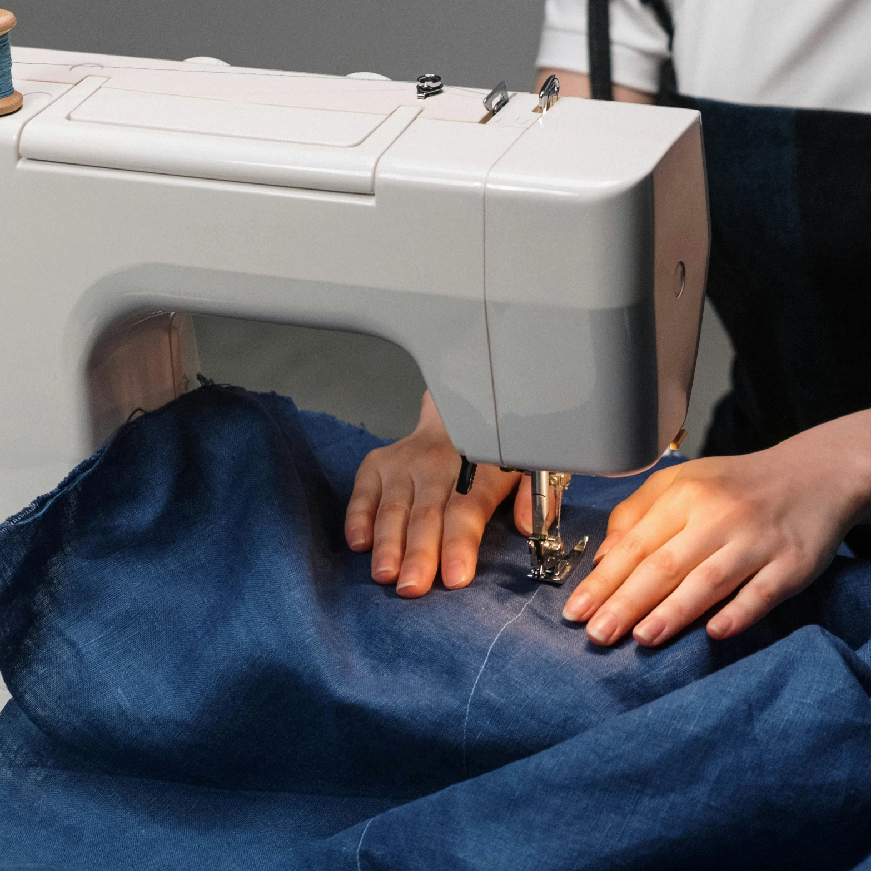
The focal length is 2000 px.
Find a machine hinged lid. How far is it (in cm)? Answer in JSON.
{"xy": [220, 133], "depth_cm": 90.6}
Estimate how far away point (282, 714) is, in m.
0.92
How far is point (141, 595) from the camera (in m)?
0.95
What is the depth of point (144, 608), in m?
0.95
